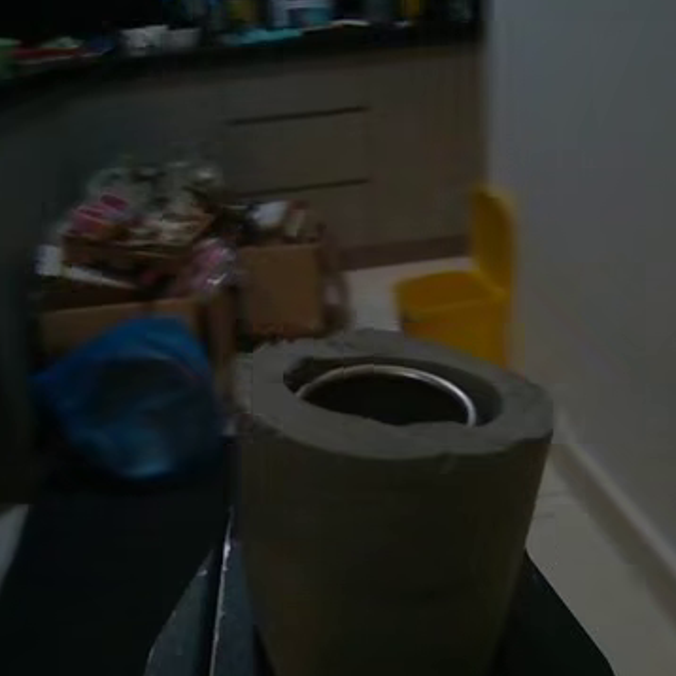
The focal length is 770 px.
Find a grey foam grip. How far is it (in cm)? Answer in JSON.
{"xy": [382, 531], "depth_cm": 6.0}
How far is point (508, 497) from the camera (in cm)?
6.2
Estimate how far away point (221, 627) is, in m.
0.070
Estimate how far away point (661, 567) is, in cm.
102.2
